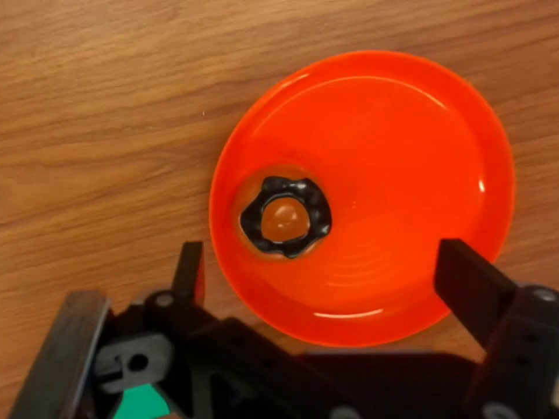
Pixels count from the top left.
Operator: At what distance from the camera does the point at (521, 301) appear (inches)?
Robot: 4.6 inches
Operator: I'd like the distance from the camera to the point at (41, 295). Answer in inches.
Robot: 11.0 inches
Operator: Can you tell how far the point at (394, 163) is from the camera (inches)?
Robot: 11.0 inches
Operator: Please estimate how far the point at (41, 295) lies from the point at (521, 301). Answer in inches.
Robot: 11.1 inches
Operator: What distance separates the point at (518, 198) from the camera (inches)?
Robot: 11.8 inches
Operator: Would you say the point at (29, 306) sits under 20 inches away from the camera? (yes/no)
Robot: Yes
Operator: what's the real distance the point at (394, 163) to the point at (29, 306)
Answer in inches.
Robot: 10.4 inches
